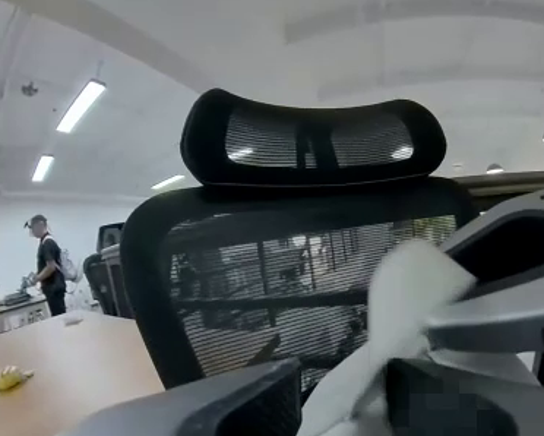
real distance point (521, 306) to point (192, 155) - 0.28 meters.
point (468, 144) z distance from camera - 4.62 meters.
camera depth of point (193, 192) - 0.27 meters.
